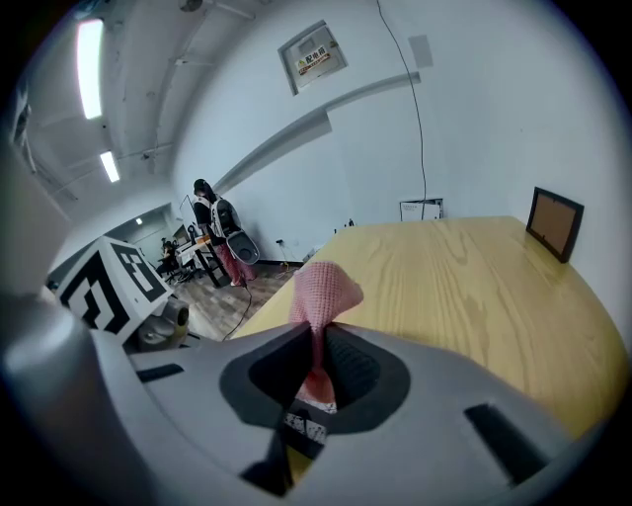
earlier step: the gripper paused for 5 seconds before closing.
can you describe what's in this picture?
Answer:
a fisheye view of a gripper holding a pink knitted item by a light wooden table with a dark frame on it, in a white-walled room with someone standing in the background.
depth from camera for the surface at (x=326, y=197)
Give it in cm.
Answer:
129 cm
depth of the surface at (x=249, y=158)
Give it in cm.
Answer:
148 cm
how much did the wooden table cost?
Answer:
i can't tell the table's price from a photo.
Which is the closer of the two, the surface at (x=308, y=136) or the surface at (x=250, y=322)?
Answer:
the surface at (x=250, y=322)
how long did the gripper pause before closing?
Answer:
5 seconds
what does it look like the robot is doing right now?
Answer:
it seems to be holding up a piece of fabric with its gripper near a table.
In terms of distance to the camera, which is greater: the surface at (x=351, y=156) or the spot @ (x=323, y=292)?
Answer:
the surface at (x=351, y=156)
